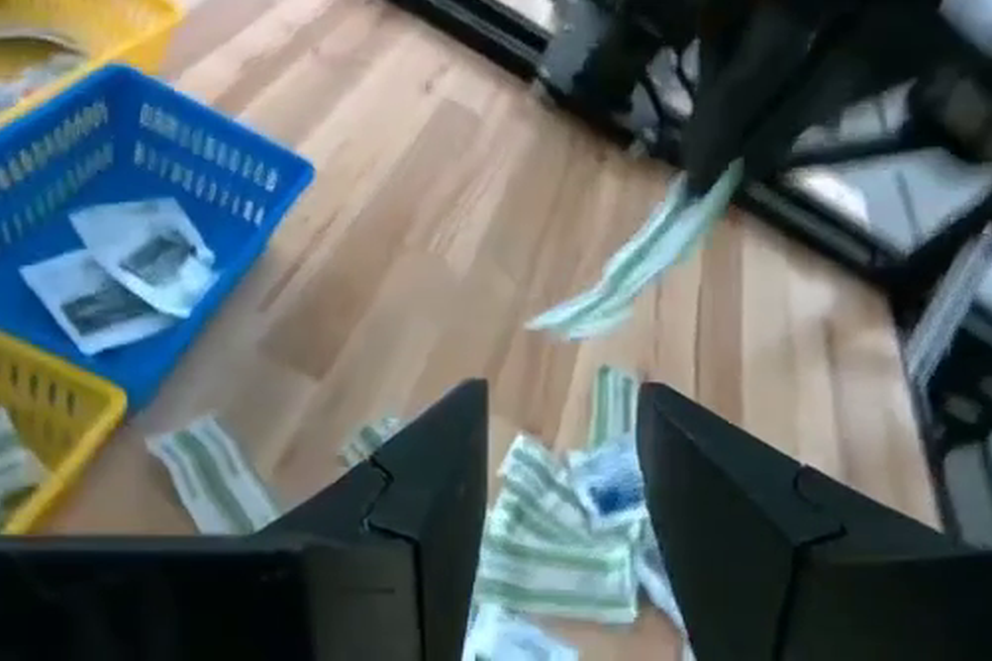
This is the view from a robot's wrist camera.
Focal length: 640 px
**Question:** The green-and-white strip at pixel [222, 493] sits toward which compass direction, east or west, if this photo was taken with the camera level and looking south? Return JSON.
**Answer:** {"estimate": "east"}

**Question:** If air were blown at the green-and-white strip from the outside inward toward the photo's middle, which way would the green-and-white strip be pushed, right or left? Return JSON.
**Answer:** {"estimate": "right"}

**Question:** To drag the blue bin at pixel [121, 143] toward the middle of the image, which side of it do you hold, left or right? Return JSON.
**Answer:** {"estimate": "right"}

